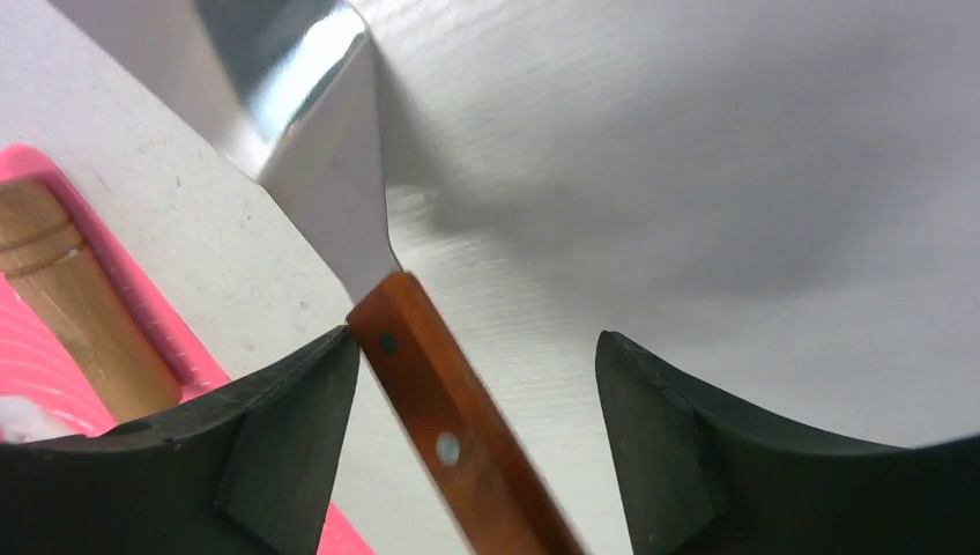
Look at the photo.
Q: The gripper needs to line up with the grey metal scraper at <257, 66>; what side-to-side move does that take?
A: For the grey metal scraper at <257, 66>: 6.8 centimeters to the left.
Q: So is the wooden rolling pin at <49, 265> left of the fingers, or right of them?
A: Pretty sure it's left.
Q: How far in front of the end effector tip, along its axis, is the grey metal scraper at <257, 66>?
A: 6.7 centimeters along the approach axis.
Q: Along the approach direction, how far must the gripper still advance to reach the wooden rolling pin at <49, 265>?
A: About 4.5 centimeters.
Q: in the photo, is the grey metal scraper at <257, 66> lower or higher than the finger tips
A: In the photo, the grey metal scraper at <257, 66> appears higher than the finger tips.
